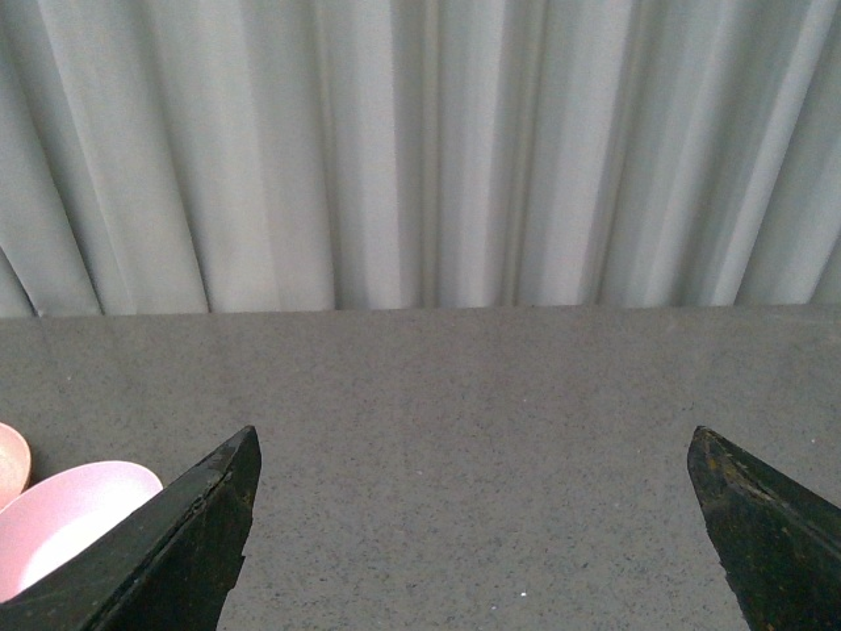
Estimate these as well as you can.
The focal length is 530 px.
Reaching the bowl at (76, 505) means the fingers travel 28.2 centimeters left, 26.2 centimeters down and 20.6 centimeters forward.
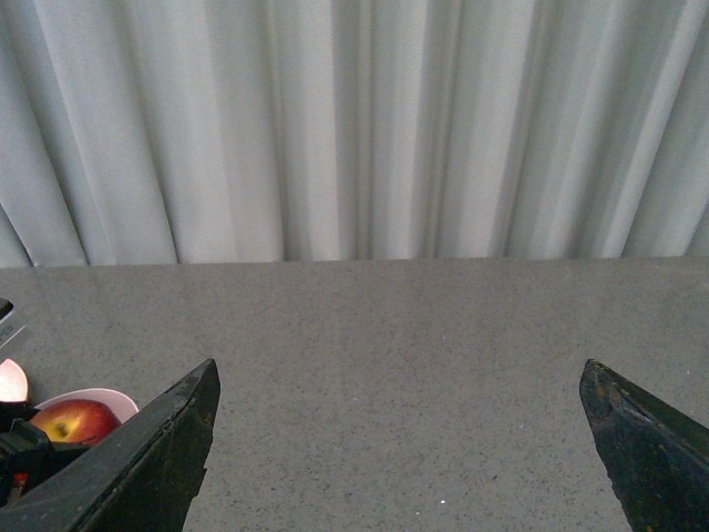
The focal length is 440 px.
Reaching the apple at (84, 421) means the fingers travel 22.0 centimeters left, 20.3 centimeters down and 16.0 centimeters forward.
